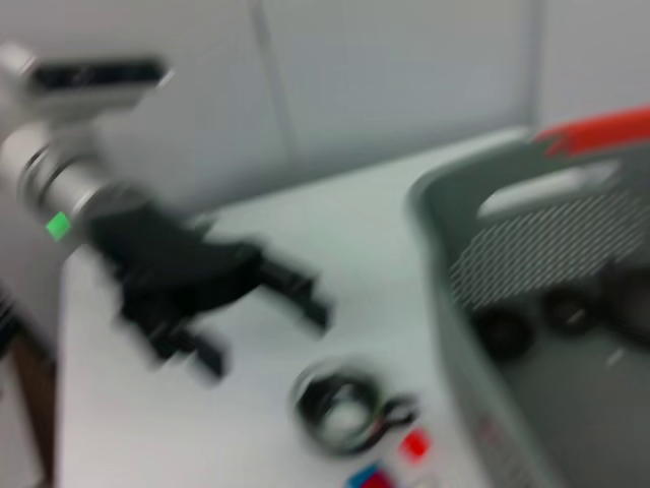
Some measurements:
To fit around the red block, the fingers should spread 0.9 inches.
